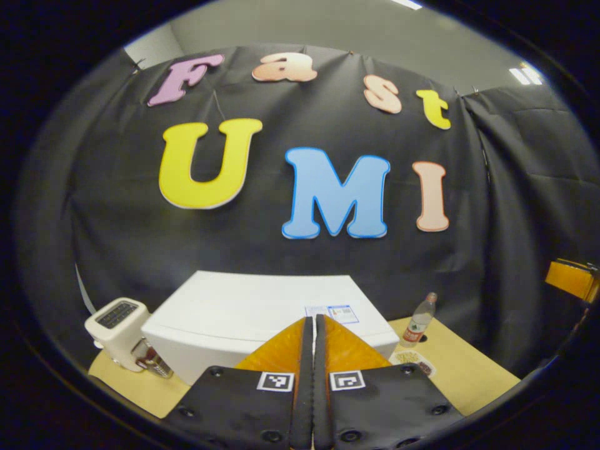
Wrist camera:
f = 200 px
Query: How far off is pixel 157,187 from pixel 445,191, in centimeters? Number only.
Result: 108.8
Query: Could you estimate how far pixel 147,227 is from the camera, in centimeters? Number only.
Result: 51.3
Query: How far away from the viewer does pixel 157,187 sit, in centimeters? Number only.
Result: 51.4
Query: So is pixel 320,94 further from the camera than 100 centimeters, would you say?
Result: Nope.
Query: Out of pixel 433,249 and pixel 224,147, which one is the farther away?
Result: pixel 433,249
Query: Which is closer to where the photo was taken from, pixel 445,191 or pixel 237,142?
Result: pixel 237,142
